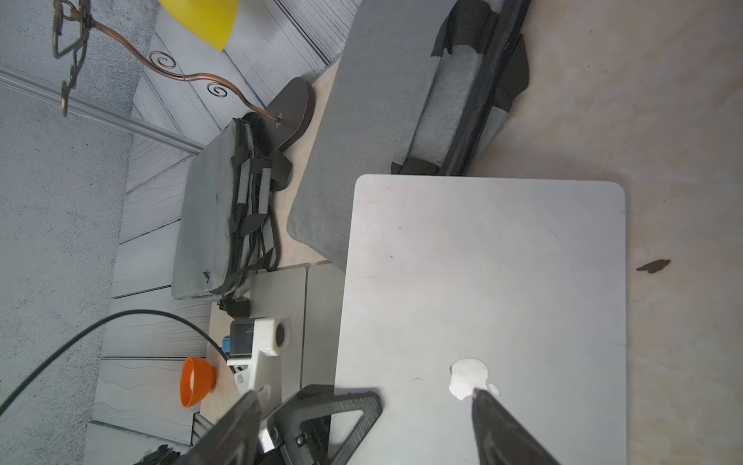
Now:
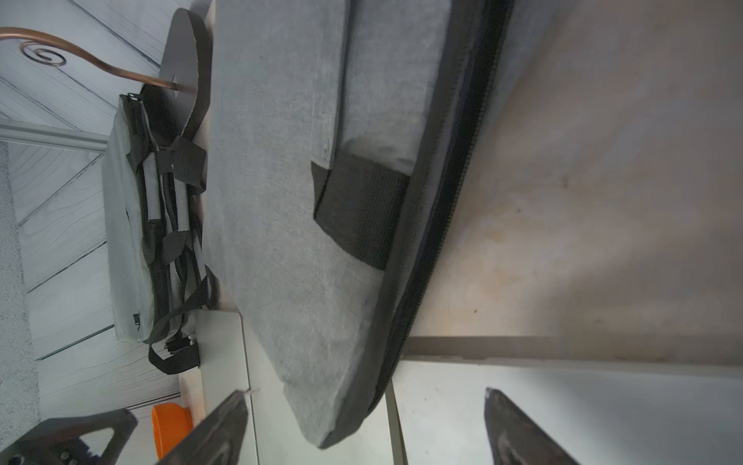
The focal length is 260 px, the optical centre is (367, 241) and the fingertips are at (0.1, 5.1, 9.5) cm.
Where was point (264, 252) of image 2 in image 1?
[349, 215]
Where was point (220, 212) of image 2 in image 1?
[313, 196]
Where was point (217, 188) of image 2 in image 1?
[313, 182]
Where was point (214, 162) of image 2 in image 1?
[311, 167]
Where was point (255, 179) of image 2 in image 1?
[348, 175]
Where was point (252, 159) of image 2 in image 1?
[349, 164]
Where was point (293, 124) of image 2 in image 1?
[382, 147]
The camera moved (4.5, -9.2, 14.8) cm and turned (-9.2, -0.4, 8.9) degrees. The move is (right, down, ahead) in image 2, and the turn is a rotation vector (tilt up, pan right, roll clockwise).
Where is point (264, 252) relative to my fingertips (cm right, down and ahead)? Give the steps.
Match in image 1: (349, 215)
Lens distortion: small
Without the rotation = (349, 215) rotated by (9.2, 0.4, -8.9) degrees = (343, 175)
Shift in x = 343 − 264 = 79 px
Pixels from centre = 343 − 367 = -24 px
Depth = (focal length × move right − pixels from centre × move ahead) ÷ shift = (260 × 4.5 − (-24) × 14.8) ÷ 79 = (1170 − (-355.2)) ÷ 79 = 1525.2 ÷ 79 = 19.3 cm
Right of the camera = (x − centre x) × depth ÷ focal length = (264 − 367) × 19.3 ÷ 260 = -7.6 cm
Down from the camera = (y − centre y) × depth ÷ focal length = (252 − 241) × 19.3 ÷ 260 = 0.8 cm
From the fingertips = (right, down, depth) − fingertips = (-7.6, 0.8, 19.3) − (0.1, 5.1, 9.5) = (-7.7, -4.3, 9.8) cm
Between the fingers? no
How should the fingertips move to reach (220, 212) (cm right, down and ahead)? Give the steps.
Match in image 1: (313, 196)
Lens distortion: small
Without the rotation = (313, 196) rotated by (9.2, 0.4, -8.9) degrees = (303, 161)
Shift in x = 303 − 220 = 83 px
Pixels from centre = 303 − 367 = -64 px
Depth = (focal length × move right − pixels from centre × move ahead) ÷ shift = (260 × 4.5 − (-64) × 14.8) ÷ 83 = (1170 − (-947.2)) ÷ 83 = 2117.2 ÷ 83 = 25.5 cm
Right of the camera = (x − centre x) × depth ÷ focal length = (220 − 367) × 25.5 ÷ 260 = -14.4 cm
Down from the camera = (y − centre y) × depth ÷ focal length = (212 − 241) × 25.5 ÷ 260 = -2.8 cm
From the fingertips = (right, down, depth) − fingertips = (-14.4, -2.8, 25.5) − (0.1, 5.1, 9.5) = (-14.5, -7.9, 16.0) cm
Between the fingers? no
